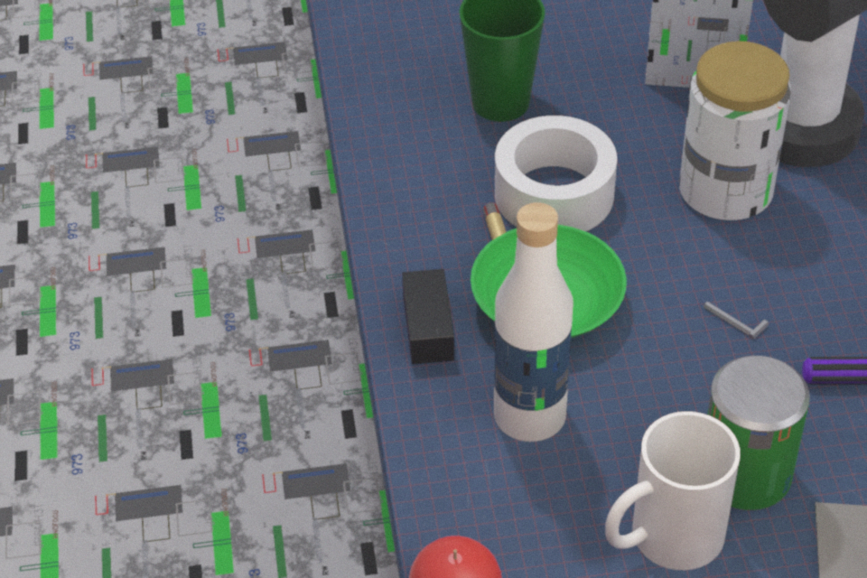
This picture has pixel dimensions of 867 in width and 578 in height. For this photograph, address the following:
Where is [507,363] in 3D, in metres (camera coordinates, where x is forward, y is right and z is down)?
(1.415, 0.058, 0.059)

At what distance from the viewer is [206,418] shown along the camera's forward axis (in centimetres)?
233.2

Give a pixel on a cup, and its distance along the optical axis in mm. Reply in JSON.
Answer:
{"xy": [501, 58], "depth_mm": 1666}

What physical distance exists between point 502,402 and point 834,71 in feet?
1.493

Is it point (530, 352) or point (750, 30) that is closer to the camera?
point (530, 352)

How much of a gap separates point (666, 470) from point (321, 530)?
87.9 centimetres

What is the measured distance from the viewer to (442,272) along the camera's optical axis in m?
1.560

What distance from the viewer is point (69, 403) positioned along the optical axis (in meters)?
2.353

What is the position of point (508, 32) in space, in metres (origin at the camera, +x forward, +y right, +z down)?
(1.731, 0.072, -0.246)

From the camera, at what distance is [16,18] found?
2.890 m

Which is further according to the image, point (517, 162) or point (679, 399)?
point (517, 162)

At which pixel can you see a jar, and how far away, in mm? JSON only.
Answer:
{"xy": [734, 130], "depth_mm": 1555}

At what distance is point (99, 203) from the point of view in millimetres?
2602

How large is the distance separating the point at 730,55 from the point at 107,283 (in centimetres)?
118.2

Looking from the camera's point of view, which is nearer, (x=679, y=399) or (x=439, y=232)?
(x=679, y=399)

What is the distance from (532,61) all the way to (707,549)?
1.744ft

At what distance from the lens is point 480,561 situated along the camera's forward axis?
4.349ft

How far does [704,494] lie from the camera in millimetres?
1317

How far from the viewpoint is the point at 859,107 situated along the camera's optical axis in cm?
169.2
